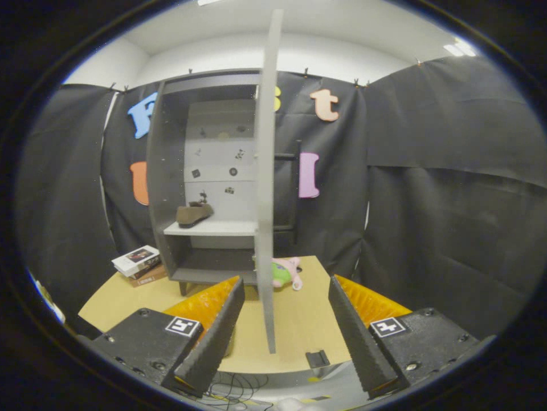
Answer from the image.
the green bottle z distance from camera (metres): green bottle not found
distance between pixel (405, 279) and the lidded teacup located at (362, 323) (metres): can't see any lidded teacup
depth at pixel (350, 154) (metres): 1.043
pixel of the plush toy: (286, 273)
